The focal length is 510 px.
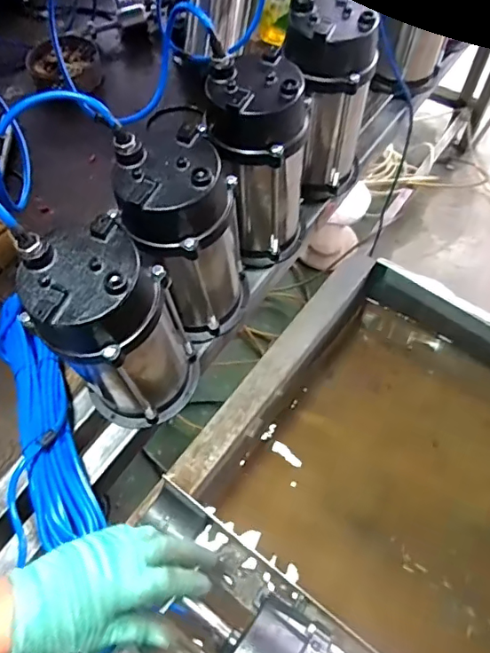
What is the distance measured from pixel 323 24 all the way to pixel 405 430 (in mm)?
579

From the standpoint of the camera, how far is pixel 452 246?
1.644 metres

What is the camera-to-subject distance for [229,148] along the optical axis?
0.578m

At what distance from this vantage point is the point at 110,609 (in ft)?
1.335

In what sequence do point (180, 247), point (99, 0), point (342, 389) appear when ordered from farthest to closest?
point (99, 0) → point (342, 389) → point (180, 247)

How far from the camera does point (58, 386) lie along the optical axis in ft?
2.086

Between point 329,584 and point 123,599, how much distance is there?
41.5 cm

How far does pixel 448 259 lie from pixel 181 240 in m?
1.319

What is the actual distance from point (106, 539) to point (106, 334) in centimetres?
18.4

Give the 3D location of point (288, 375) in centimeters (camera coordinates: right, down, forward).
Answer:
(5.7, 6.5, 67.9)

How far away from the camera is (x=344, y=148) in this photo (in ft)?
2.416

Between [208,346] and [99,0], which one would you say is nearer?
[208,346]

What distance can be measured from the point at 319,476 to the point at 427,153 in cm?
125.0

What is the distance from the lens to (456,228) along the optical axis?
5.526ft

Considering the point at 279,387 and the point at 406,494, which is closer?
the point at 279,387

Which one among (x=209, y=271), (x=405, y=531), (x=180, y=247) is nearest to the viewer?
(x=180, y=247)

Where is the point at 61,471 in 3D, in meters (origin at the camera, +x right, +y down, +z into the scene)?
(-0.209, 0.165, 0.583)

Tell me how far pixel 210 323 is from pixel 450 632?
525 millimetres

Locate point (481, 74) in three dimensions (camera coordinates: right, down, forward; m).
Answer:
(0.753, -0.801, 1.629)

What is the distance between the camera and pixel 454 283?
5.312ft

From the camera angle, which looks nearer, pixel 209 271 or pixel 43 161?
pixel 209 271

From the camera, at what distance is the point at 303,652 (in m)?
0.426

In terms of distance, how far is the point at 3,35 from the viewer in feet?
3.354
